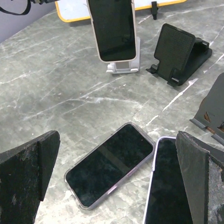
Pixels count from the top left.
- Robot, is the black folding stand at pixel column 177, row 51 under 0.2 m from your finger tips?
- No.
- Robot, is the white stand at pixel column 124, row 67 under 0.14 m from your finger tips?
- No.
